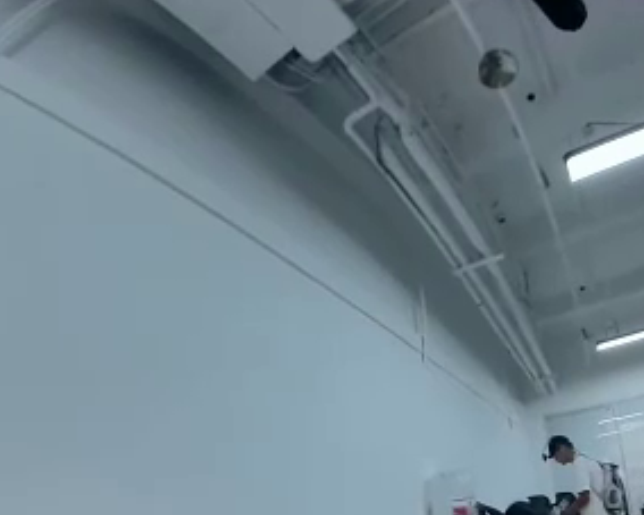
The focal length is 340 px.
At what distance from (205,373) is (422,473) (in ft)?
4.874

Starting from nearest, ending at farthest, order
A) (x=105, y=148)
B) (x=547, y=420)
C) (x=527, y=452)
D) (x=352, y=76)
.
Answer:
(x=105, y=148) < (x=352, y=76) < (x=527, y=452) < (x=547, y=420)

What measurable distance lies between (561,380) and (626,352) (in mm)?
1192

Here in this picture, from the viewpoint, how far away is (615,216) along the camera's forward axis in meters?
3.104

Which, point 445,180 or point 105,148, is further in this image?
point 445,180

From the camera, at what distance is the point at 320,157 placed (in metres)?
2.347

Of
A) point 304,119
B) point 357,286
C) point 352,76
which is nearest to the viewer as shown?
point 352,76

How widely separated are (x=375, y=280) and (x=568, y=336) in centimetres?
450.7

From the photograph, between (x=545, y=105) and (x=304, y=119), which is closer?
(x=304, y=119)

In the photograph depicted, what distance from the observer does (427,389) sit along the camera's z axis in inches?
84.93

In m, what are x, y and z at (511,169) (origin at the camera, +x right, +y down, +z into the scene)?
(1.740, -0.917, 3.080)

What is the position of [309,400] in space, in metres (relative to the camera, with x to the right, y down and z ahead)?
(-0.057, 0.570, 1.300)

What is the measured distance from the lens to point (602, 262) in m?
3.772

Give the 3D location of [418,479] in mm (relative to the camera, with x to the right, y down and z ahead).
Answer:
(554, 1248, 1621)

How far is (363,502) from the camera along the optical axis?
4.038 feet

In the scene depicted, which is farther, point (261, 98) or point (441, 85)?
point (441, 85)

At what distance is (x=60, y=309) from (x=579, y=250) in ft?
15.785

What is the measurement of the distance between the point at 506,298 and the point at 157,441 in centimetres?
290.4

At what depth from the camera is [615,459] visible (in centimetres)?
354.0

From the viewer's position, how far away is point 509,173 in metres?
3.121

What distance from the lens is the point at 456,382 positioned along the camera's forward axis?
2659mm

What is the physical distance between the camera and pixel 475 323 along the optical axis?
3.920m

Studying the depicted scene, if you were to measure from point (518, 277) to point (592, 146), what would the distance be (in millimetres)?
2560
